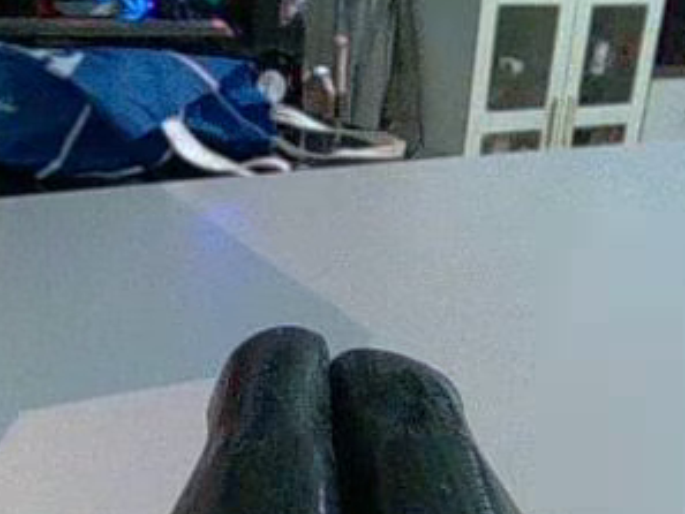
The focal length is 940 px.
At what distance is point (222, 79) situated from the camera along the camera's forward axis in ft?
3.726

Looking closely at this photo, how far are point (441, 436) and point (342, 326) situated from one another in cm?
57.4

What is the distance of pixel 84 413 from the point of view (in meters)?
0.503

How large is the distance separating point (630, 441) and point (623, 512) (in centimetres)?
7.5

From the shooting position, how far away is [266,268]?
75.6cm

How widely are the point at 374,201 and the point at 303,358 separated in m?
0.863

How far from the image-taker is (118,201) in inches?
35.34

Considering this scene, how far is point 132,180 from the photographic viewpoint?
103.4 cm

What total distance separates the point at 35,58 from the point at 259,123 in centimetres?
30.9

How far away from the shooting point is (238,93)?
1.162m

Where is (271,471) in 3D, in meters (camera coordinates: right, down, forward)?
(-0.006, 0.016, 0.071)

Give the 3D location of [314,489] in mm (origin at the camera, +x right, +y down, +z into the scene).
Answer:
(-2, 18, 70)

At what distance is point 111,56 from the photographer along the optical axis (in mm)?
1031

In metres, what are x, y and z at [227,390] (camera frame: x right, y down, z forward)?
(-0.012, 0.013, 0.092)

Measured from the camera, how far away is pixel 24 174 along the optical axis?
3.281 feet

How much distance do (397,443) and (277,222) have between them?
0.808m

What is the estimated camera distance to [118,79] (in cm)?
102.0
